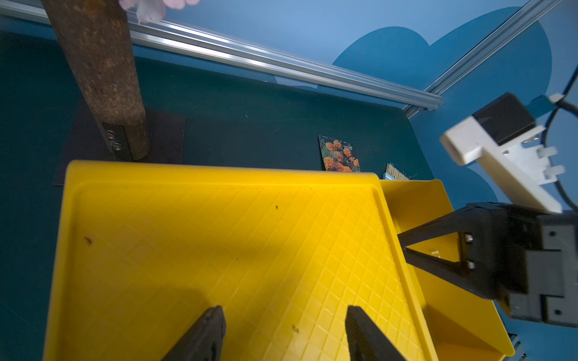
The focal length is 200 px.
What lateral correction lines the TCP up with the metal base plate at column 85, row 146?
For the metal base plate at column 85, row 146: 273 mm to the left.
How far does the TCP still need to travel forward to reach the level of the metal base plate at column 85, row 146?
Approx. 209 mm.
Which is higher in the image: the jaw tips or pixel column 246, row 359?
The jaw tips are higher in the image.
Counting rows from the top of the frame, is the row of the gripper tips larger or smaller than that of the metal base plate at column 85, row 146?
The row number is larger for the gripper tips.
